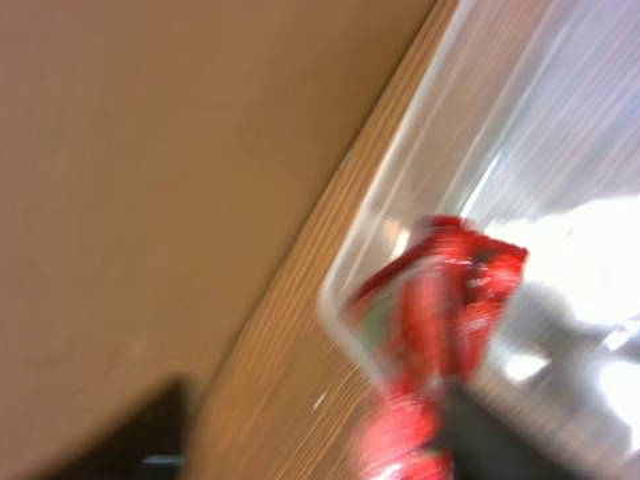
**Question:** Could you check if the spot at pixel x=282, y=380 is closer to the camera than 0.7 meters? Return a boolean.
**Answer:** true

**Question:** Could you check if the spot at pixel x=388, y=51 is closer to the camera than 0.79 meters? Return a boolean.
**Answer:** true

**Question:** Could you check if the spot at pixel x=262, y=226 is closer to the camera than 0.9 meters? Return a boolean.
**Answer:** true

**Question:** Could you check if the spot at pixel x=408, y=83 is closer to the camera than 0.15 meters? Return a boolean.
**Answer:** false

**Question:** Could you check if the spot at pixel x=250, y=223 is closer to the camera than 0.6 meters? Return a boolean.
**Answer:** true

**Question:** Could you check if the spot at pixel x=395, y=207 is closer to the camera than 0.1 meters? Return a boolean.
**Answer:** false

